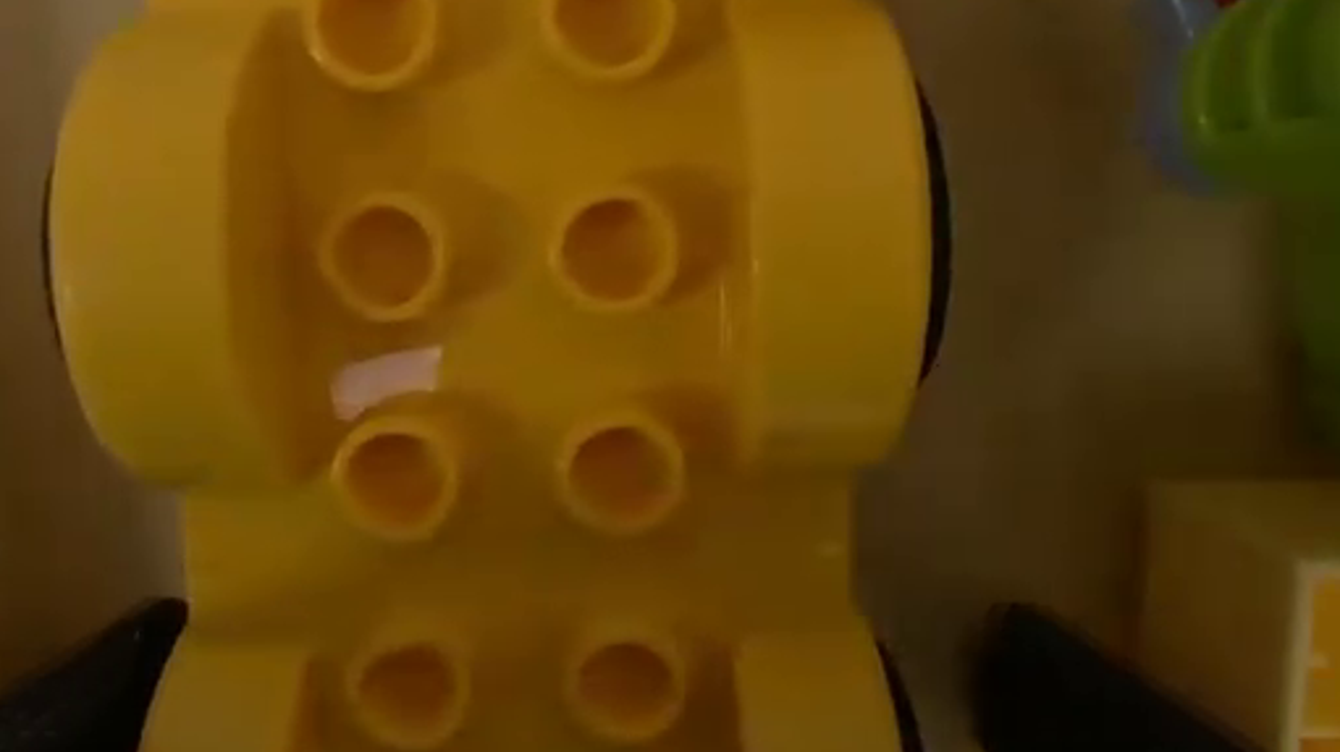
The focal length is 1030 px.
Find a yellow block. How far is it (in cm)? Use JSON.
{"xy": [491, 247], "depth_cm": 6.8}
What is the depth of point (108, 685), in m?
0.076
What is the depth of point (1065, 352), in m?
0.097
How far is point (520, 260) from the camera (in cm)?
6.8
